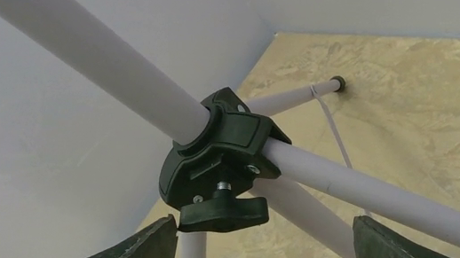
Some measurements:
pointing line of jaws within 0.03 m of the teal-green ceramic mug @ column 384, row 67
can't see any teal-green ceramic mug
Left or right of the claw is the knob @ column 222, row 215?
left
